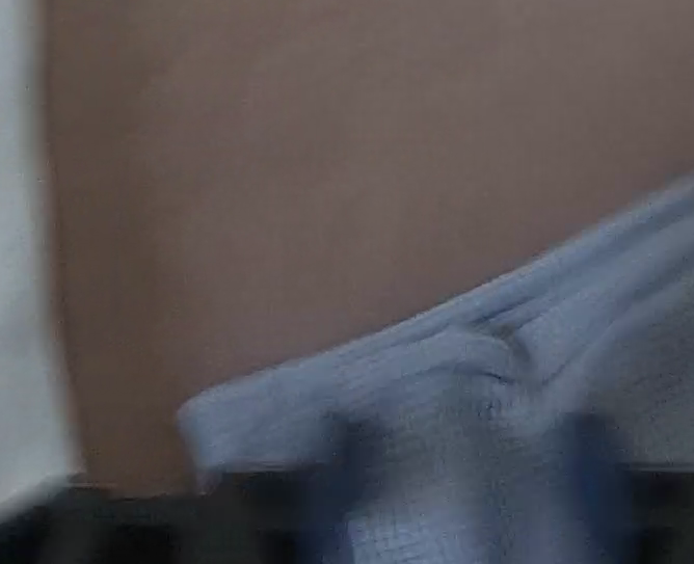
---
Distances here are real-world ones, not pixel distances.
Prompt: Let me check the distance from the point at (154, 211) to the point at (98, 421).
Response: 70 millimeters

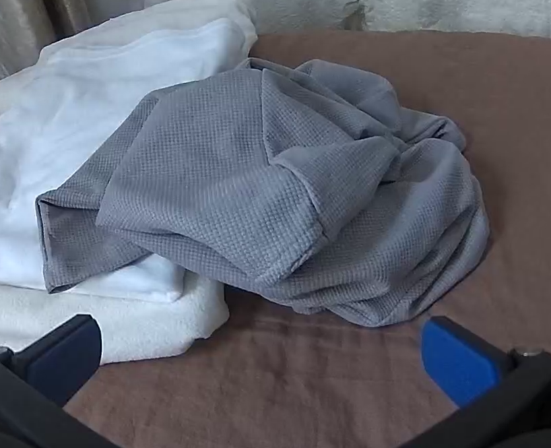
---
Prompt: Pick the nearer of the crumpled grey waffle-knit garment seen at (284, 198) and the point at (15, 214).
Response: the crumpled grey waffle-knit garment seen at (284, 198)

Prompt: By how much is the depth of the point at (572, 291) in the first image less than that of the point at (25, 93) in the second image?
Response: 286 millimeters

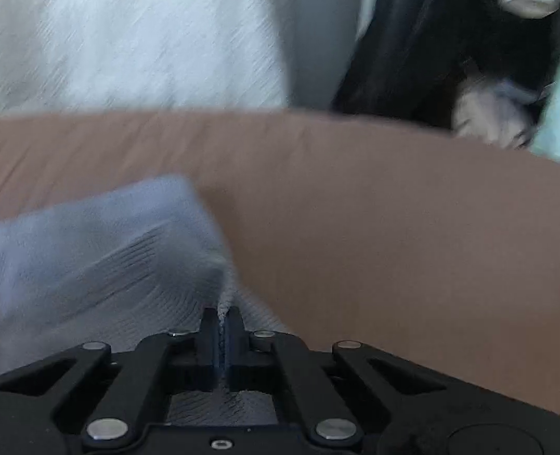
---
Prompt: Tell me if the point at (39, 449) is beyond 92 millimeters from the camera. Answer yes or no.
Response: no

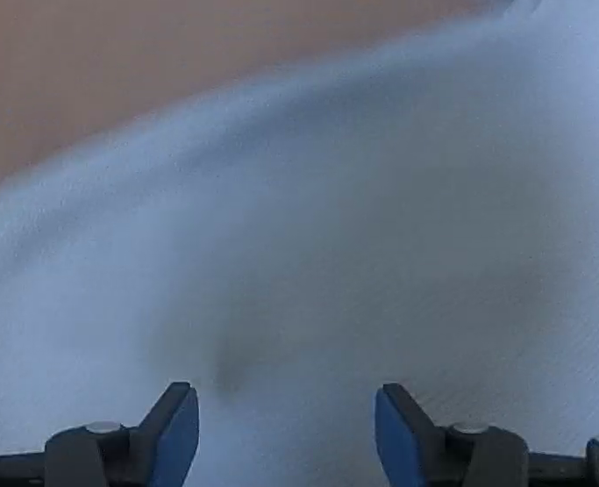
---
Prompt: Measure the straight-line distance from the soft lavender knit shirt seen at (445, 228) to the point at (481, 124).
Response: 70 millimeters

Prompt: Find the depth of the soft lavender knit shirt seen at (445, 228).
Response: 265 millimeters

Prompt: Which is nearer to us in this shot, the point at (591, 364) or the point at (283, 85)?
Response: the point at (591, 364)

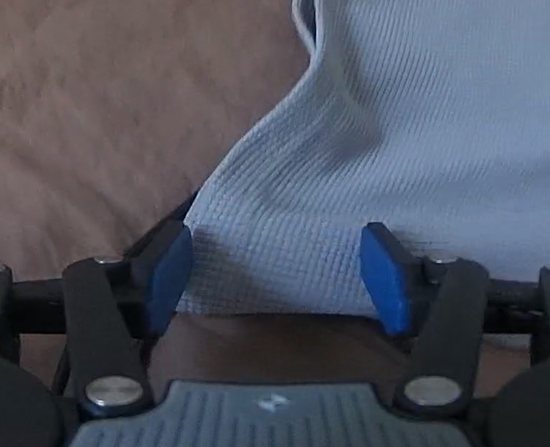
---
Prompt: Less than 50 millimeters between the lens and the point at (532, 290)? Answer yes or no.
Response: no

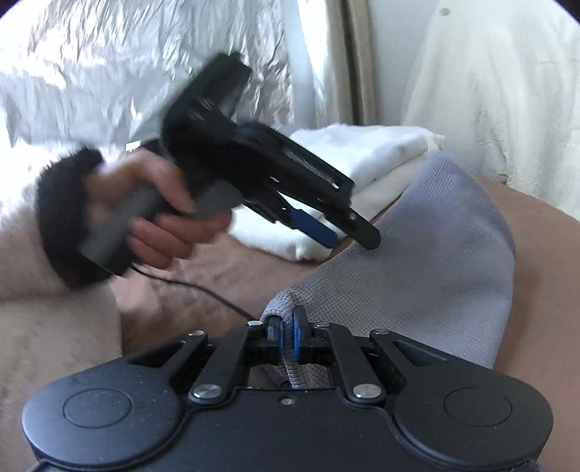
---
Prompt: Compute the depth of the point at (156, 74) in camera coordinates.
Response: 659 millimeters

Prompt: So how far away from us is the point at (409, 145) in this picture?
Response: 389 millimeters

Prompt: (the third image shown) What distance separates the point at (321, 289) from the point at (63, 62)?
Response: 438 millimeters

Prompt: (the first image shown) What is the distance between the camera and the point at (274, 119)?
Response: 249 millimeters

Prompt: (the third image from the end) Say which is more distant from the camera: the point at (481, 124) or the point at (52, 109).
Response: the point at (481, 124)

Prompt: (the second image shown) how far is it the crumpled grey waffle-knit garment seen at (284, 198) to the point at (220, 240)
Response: 44 millimeters

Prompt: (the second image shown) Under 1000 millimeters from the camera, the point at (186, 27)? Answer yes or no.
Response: yes

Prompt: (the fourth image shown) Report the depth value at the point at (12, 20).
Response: 290 millimeters

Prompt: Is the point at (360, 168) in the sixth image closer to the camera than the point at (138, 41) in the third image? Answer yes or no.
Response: yes

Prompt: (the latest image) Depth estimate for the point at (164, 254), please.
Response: 163 millimeters

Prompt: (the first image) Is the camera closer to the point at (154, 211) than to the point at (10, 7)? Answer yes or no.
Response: yes

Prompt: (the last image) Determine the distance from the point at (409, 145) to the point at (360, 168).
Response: 137 millimeters

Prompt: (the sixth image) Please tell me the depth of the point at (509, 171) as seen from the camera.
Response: 498 millimeters

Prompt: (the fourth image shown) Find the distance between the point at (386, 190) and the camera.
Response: 268 millimeters

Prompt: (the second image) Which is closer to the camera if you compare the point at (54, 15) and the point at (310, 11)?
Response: the point at (310, 11)

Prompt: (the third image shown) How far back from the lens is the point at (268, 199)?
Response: 255 millimeters

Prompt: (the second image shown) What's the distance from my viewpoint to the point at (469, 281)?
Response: 358 millimeters

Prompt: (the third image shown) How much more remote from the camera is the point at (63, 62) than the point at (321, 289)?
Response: 199 millimeters

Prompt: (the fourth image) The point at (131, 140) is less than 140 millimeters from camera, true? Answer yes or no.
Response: no

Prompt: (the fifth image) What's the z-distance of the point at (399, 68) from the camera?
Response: 208 millimeters

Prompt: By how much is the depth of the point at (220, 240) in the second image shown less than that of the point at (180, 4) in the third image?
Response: 104 millimeters

